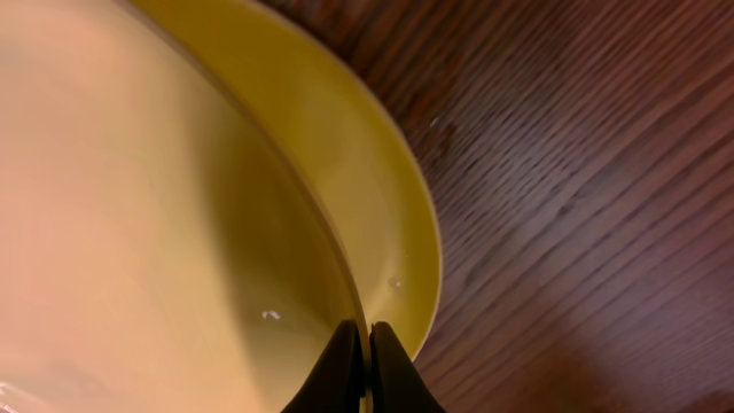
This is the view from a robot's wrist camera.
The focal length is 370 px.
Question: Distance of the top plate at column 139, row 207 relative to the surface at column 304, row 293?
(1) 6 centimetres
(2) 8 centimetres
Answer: 1

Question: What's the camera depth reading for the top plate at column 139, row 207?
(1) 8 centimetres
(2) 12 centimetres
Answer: 2

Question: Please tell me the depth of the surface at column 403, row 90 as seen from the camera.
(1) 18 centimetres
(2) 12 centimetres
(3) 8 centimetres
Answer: 2

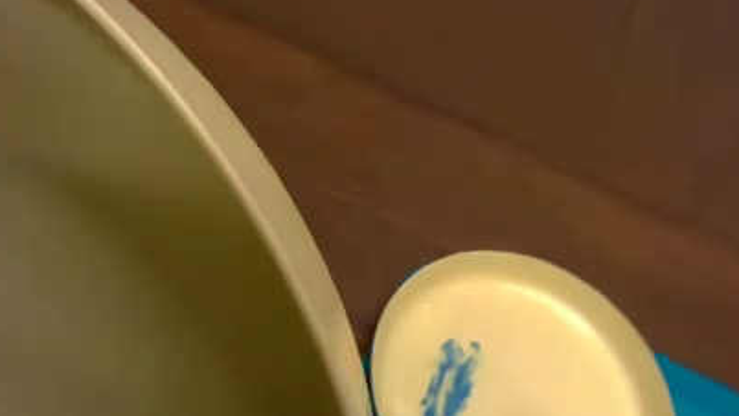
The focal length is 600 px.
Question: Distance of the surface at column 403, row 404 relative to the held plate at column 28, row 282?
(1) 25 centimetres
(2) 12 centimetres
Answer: 1

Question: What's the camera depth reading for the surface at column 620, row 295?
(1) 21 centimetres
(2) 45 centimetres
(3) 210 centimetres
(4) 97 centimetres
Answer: 2

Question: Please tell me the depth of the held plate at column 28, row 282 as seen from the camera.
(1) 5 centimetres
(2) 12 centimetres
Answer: 2

